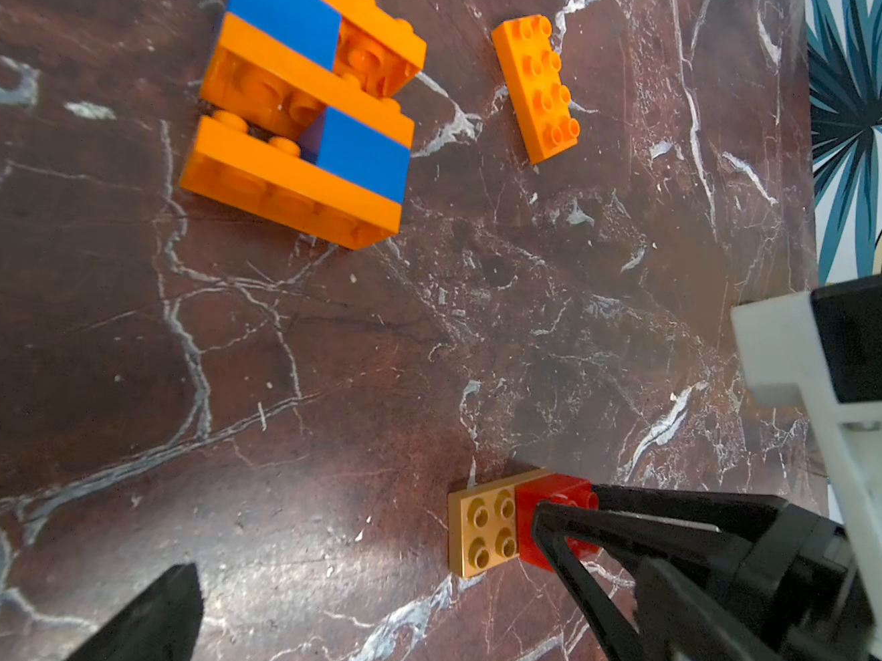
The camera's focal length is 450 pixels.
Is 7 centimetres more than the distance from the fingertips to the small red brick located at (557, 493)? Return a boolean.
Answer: False
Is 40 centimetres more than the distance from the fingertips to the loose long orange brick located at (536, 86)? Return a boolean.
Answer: True
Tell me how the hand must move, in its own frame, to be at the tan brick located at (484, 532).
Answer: Right 3.0 centimetres / down 7.7 centimetres / forward 7.6 centimetres
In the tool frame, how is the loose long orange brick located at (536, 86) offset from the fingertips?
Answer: Right 6.2 centimetres / up 8.7 centimetres / forward 19.4 centimetres
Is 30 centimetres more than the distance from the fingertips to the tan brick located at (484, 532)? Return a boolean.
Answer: True
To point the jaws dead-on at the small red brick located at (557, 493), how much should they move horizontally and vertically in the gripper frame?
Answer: Right 6.4 centimetres / down 6.6 centimetres
